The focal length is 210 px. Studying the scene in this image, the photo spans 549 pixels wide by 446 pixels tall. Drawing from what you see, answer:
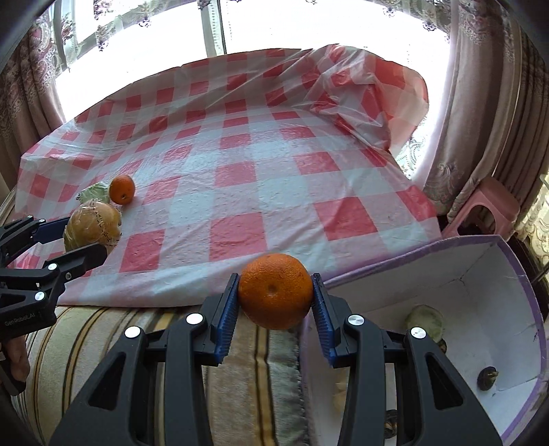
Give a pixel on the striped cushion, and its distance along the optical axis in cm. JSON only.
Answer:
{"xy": [247, 377], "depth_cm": 12.4}

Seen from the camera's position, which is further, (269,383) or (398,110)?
(398,110)

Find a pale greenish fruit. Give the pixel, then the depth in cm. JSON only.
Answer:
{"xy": [424, 319], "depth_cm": 19.5}

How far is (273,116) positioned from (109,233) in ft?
1.386

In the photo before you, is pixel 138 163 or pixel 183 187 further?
pixel 138 163

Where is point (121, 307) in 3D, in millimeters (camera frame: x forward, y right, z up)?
(161, -157, -81)

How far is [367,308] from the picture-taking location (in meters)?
0.239

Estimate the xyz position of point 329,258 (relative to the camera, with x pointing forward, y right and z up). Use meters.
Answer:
(0.182, 0.048, -0.027)

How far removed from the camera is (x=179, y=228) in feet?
0.722

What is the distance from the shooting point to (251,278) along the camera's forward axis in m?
0.104

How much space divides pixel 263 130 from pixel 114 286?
14.06 inches

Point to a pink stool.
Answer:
(487, 209)

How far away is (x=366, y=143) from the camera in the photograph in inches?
11.75

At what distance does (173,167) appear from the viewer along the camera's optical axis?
31.6 centimetres

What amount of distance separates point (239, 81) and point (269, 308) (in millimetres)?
606

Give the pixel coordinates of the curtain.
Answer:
(480, 120)

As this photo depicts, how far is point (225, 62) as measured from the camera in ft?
1.542

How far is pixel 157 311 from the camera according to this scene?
16.3 centimetres

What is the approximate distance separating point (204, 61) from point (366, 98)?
49.1 centimetres

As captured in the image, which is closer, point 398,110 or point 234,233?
point 234,233

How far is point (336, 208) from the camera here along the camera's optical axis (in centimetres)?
22.3
